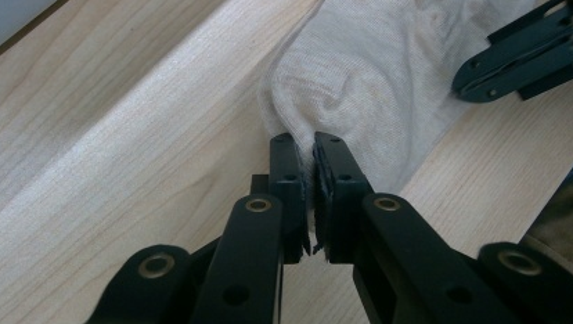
- What depth would a depth sensor at the camera report for the sock @ column 378, row 79? Use a full sentence.
- Seen from the camera, the sock @ column 378, row 79 lies at a depth of 0.118 metres.
- How far from the camera would you say point column 235, row 290 is? Use a full sentence.
- Point column 235, row 290 appears at a camera distance of 0.052 metres.
- Which is nearer to the camera, would you say: point column 271, row 115 or point column 530, row 130? Use a full sentence.
- Of point column 271, row 115 and point column 530, row 130, the one in front from the camera's view is point column 271, row 115.
- Work out how much farther point column 474, row 147 lies from the camera than point column 76, row 308 does. Use a full sentence.
- The camera's distance to point column 474, row 147 is greater than its distance to point column 76, row 308 by 0.031 metres.
- Estimate depth: point column 33, row 63. Use a full sentence.
- In camera coordinates, point column 33, row 63 has a depth of 0.120 metres.
